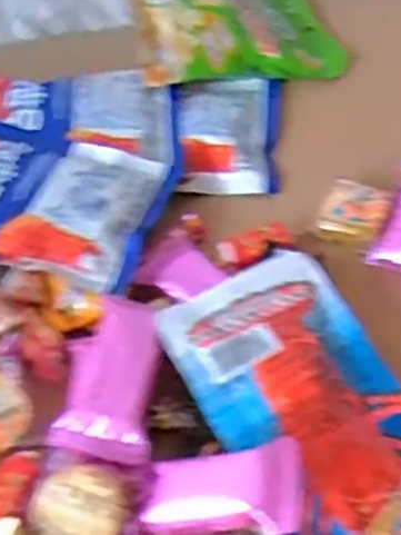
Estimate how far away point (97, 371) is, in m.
0.424
